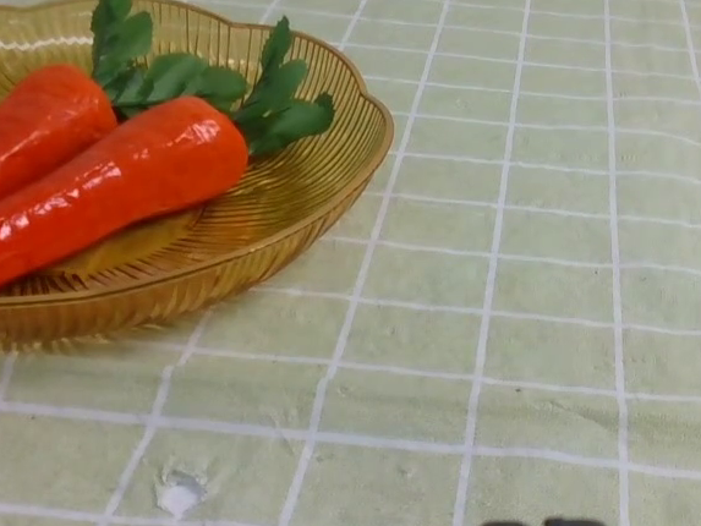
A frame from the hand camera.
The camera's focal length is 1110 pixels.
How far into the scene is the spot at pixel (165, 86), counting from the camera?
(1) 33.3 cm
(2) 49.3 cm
2
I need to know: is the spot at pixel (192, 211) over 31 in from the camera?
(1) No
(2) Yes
1
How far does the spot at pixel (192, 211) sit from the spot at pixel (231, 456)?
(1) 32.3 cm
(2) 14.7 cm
2
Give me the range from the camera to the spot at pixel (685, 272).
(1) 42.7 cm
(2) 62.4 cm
1
